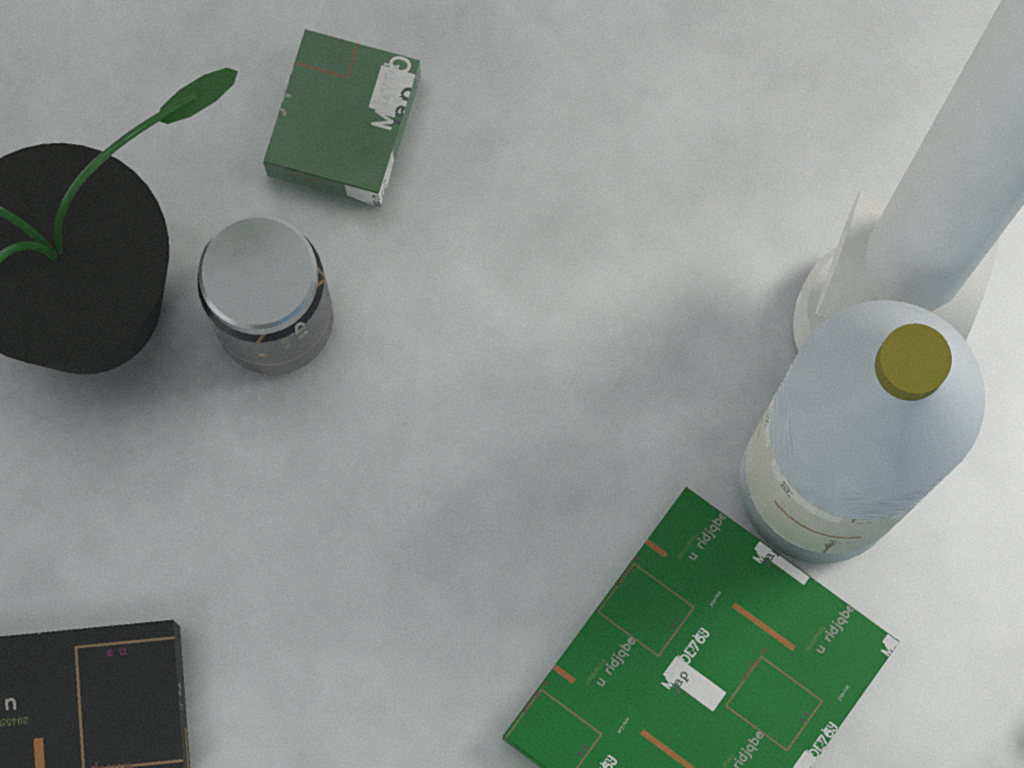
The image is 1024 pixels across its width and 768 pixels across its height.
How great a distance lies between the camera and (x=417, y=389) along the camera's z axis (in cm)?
136.4

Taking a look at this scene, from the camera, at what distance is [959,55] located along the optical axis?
4.609ft

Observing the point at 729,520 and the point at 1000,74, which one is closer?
the point at 1000,74

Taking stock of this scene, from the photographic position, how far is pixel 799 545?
1304 mm

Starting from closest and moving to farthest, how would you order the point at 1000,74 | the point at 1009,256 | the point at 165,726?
the point at 1000,74 < the point at 165,726 < the point at 1009,256

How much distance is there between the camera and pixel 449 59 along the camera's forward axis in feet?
4.600

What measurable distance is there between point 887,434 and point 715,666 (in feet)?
0.850

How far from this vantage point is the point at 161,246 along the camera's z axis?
1271 millimetres

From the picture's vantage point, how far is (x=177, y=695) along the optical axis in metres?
1.297

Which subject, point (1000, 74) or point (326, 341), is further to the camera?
point (326, 341)

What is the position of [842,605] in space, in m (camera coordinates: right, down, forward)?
(0.172, 0.115, 1.314)

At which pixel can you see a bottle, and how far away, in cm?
(861, 430), 109.2 cm

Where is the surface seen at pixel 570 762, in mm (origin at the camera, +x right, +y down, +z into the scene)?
(30, 194, 1297)

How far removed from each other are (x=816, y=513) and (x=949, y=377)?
5.86 inches

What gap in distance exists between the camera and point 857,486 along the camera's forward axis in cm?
111.8

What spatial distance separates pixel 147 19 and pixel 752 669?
1.607 feet

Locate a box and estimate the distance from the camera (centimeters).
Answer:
(342, 118), 136.6 centimeters

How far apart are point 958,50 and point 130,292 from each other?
482mm

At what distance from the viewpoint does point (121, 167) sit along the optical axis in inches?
50.37
